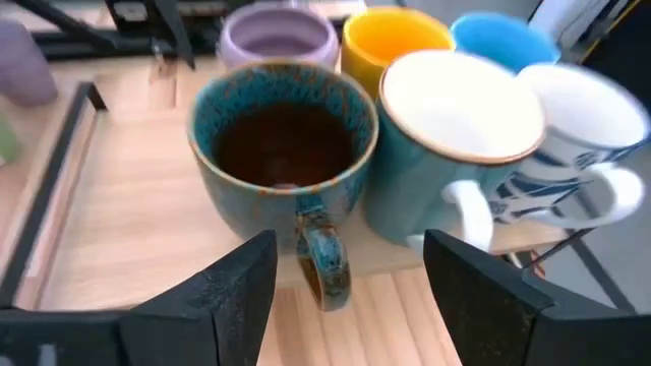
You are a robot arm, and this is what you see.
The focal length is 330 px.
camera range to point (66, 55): 0.572 meters
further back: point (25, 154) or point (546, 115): point (25, 154)
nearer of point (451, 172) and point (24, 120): point (451, 172)
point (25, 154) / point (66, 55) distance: 0.219 meters
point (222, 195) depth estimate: 0.157 meters
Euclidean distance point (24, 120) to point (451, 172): 0.618 meters
